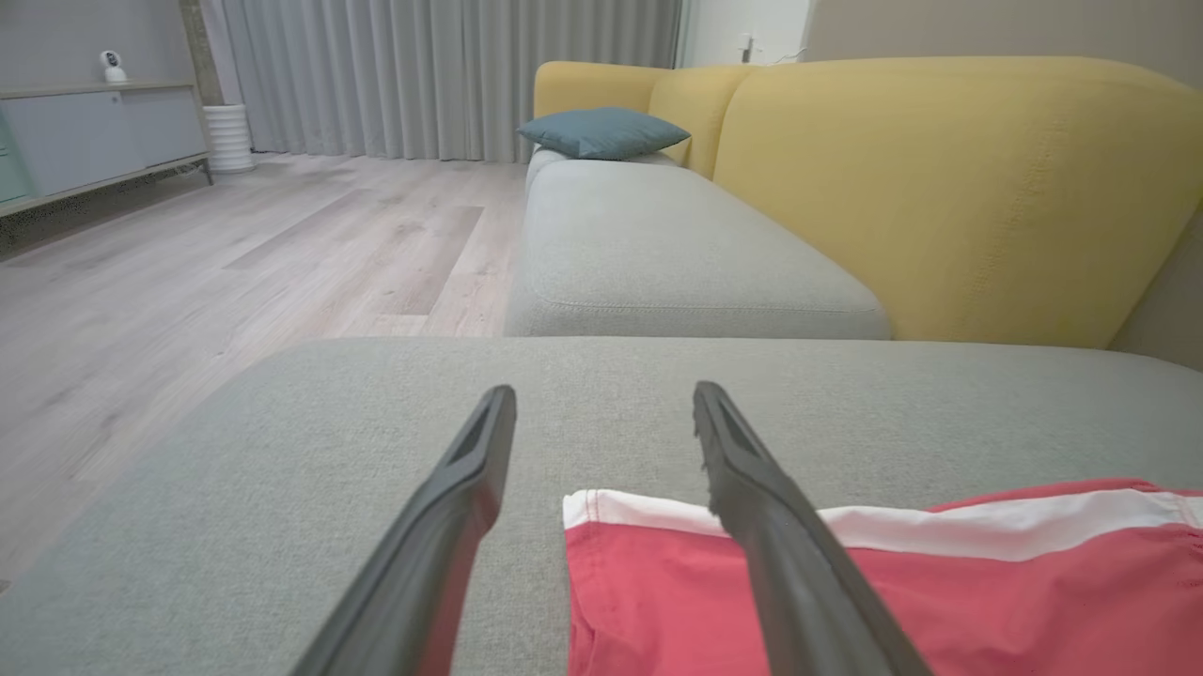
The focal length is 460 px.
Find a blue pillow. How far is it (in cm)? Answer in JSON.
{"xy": [602, 131], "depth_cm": 156.6}
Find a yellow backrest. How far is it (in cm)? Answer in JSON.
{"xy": [941, 187], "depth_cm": 63.2}
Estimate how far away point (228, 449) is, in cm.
29.6
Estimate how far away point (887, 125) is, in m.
0.746
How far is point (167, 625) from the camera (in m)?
0.195
